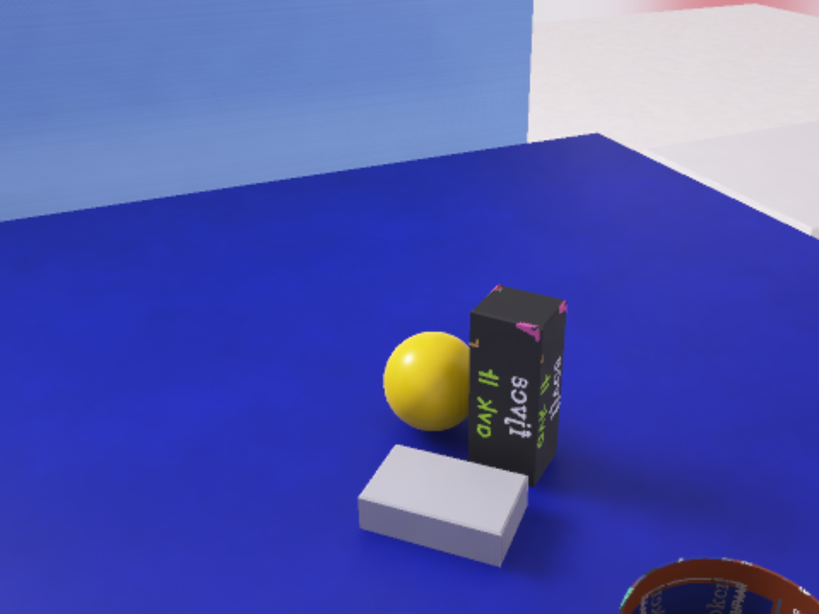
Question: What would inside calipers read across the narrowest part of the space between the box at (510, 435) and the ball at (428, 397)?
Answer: Approx. 0.6 cm.

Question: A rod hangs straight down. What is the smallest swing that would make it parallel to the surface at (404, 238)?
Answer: Approx. 90 degrees.

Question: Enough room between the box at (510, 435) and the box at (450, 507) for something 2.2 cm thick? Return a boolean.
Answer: False

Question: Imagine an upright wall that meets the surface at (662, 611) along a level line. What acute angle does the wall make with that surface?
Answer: Approx. 5 degrees.

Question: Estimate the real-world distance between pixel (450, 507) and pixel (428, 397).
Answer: Approx. 5.5 cm.

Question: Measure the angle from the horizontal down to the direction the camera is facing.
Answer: Approx. 29 degrees.

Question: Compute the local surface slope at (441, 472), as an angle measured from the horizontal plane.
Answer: Approx. 0 degrees.

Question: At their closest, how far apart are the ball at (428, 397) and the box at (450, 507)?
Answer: Approx. 1.8 cm.

